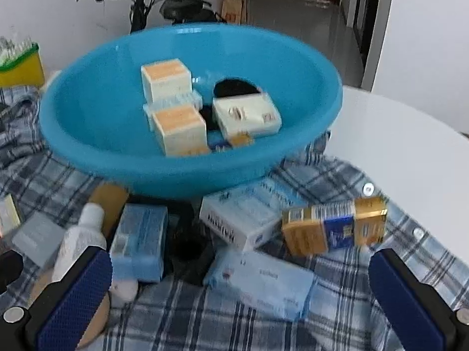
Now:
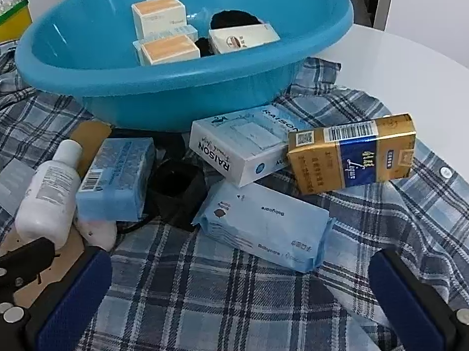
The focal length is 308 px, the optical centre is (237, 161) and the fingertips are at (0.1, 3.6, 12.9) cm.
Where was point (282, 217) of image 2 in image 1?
[276, 279]
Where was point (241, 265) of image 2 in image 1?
[242, 315]
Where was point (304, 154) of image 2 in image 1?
[295, 229]
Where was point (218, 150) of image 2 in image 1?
[224, 224]
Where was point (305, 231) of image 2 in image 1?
[294, 290]
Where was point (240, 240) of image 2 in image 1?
[242, 296]
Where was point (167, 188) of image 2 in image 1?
[184, 255]
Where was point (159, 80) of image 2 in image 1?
[175, 171]
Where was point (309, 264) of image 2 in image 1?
[297, 315]
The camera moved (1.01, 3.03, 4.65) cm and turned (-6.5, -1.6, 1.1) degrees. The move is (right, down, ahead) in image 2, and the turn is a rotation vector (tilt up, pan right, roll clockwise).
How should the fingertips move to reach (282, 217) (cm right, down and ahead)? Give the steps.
Match in image 1: (276, 279)
Lens distortion: too large to triangulate
Depth by eye: about 18.8 cm
Right of the camera = (x - centre x) * depth / focal length = (282 - 237) * 18.8 / 308 = 2.7 cm
Down from the camera = (y - centre y) * depth / focal length = (217 - 161) * 18.8 / 308 = 3.4 cm
From the fingertips = (right, down, depth) - fingertips = (2.7, 3.4, 18.8) - (0.1, 3.6, 12.9) = (2.6, -0.2, 5.9) cm
Would closing now pinch that exact spot? no
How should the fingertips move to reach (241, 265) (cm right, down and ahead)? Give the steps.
Match in image 1: (242, 315)
Lens distortion: large, but it has little effect on this depth
Corrected for the turn = (242, 315) rotated by (6.5, 1.6, -1.1) degrees = (253, 273)
Parallax in x = 253 - 241 = 12 px
Pixels from centre = 253 - 237 = 16 px
Depth = (focal length * move right - pixels from centre * move ahead) / parallax = (308 * 1.01 - 16 * 4.65) / 12 = (311.08 - 74.4) / 12 = 236.68 / 12 = 19.7 cm
Right of the camera: about 0.3 cm
Down from the camera: about 7.0 cm
From the fingertips = (right, down, depth) - fingertips = (0.3, 7.0, 19.7) - (0.1, 3.6, 12.9) = (0.2, 3.4, 6.8) cm
Would closing now pinch that exact spot? no
